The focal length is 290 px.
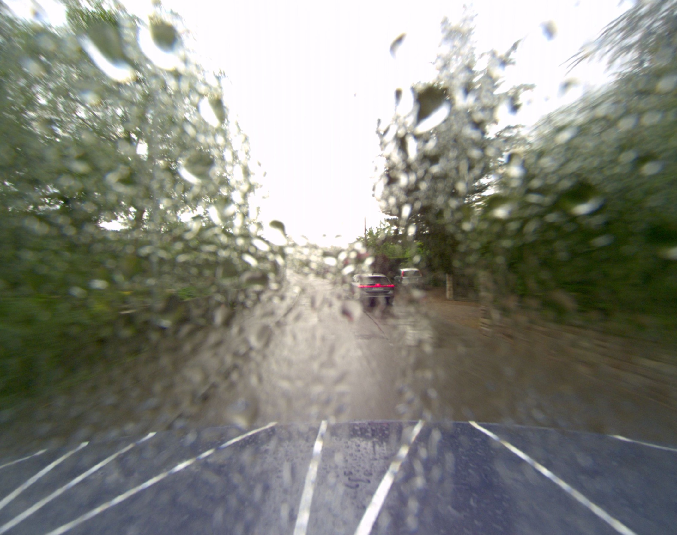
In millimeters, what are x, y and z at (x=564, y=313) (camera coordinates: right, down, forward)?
(3503, 726, 4647)

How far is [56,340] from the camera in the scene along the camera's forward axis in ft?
11.0

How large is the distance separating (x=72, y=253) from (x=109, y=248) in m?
2.03

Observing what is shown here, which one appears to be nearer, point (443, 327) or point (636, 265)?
point (636, 265)

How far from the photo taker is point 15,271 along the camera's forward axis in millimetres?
5621

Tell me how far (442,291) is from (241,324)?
14.3 metres

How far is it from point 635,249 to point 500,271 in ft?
7.65

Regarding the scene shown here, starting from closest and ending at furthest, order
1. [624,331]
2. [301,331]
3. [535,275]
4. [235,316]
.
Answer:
[624,331] → [535,275] → [301,331] → [235,316]

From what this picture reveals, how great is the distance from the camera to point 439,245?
15.0 metres

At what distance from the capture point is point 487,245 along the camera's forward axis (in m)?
6.00

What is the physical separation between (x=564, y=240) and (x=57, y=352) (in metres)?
6.84

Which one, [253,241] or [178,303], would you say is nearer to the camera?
[178,303]

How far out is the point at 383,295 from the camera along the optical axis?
13.0 m

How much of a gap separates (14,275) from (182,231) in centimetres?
3031

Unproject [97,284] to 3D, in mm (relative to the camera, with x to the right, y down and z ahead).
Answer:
(-6106, 444, 6961)

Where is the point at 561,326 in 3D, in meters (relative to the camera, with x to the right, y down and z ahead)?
(3.43, 0.91, 4.59)

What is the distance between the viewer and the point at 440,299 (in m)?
16.1

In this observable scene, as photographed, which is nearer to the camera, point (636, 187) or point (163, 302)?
point (636, 187)

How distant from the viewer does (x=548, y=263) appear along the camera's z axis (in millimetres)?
4759

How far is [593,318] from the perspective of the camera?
3997mm

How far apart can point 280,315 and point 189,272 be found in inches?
293

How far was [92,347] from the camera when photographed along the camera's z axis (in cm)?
387

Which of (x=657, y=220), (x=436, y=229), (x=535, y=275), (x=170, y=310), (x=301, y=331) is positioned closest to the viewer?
(x=657, y=220)
